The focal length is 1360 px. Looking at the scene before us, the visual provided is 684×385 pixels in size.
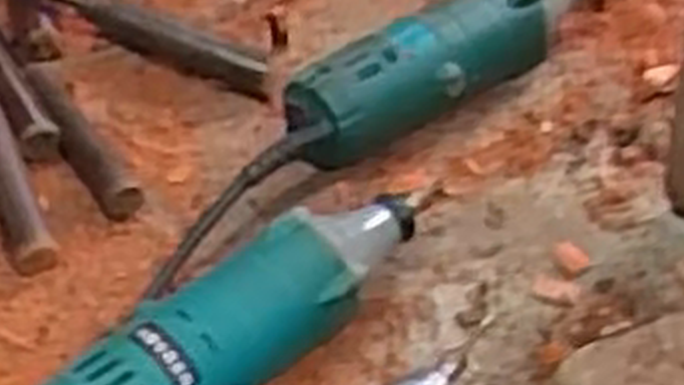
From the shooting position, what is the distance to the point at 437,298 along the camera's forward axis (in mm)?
617

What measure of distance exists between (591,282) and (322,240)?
136 mm

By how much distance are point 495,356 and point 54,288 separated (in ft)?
0.661

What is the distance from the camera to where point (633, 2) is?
2.578 ft

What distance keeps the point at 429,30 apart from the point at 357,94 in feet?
0.204

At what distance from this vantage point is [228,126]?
70.0 centimetres

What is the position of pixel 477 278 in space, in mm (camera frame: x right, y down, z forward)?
(62, 40, 628)

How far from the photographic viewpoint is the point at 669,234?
64.5cm

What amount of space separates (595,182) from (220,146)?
18.8 cm

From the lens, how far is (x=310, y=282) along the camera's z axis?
1.826 ft

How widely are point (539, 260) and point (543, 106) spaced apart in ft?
0.373

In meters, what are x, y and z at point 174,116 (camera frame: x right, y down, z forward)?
(-0.086, -0.039, 0.702)

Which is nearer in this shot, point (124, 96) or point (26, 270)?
point (26, 270)

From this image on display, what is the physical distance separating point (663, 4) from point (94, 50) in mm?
322

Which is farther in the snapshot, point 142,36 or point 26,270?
point 142,36

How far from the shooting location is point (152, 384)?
51.3 cm

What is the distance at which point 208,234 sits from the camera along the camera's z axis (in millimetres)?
632

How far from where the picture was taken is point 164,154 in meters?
0.688

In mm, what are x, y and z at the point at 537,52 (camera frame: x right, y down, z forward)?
(102, -72, 717)

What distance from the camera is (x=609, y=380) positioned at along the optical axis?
47.8 cm
